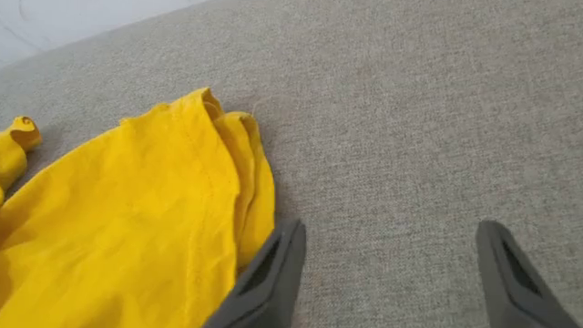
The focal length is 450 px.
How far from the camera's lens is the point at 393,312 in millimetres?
143

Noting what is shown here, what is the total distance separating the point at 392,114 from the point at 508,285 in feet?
0.42

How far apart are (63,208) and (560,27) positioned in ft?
0.79

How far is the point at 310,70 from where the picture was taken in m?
0.24

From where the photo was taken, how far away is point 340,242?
6.58 inches

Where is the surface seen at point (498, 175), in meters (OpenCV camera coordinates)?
(0.076, 0.004, 0.156)

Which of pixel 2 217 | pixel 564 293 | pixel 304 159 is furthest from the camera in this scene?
pixel 2 217

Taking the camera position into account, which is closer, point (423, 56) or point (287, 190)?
point (287, 190)

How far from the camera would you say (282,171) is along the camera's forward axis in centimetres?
20.2

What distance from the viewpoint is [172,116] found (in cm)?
21.4

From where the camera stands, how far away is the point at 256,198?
180 mm

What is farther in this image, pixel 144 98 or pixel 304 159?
pixel 144 98

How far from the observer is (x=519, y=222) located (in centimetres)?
14.2

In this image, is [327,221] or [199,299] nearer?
[199,299]

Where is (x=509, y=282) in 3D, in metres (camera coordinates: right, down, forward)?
(0.041, 0.023, 0.080)

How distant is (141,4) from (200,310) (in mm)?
487

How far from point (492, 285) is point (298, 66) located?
0.19 metres

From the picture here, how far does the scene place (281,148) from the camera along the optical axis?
0.693 feet

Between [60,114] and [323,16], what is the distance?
17.8 centimetres

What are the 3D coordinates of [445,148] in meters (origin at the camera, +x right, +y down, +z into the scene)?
(0.061, -0.007, 0.174)

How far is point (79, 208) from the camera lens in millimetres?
217

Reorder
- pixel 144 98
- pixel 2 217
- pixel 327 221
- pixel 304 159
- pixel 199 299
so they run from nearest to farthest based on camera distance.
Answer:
pixel 199 299, pixel 327 221, pixel 304 159, pixel 2 217, pixel 144 98

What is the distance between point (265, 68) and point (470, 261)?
0.17 metres
